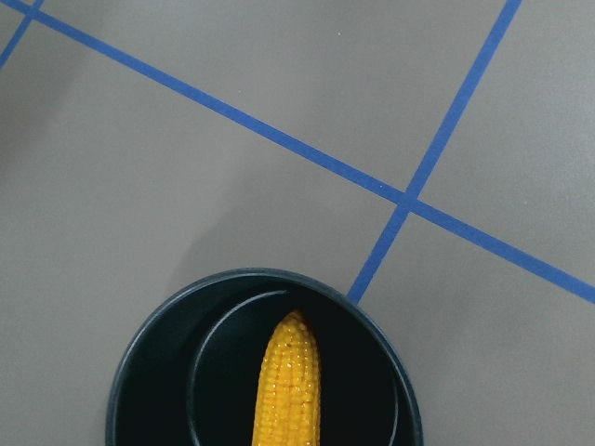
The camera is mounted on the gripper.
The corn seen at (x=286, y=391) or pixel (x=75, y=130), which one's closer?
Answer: The corn seen at (x=286, y=391).
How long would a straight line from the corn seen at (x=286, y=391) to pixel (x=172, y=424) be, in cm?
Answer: 9.7 cm.
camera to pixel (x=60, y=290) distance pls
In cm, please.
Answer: 36.1 cm.
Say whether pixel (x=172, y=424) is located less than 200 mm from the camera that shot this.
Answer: No.
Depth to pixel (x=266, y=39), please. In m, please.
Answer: 0.361 m.
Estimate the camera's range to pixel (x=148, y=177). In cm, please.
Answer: 36.1 cm.
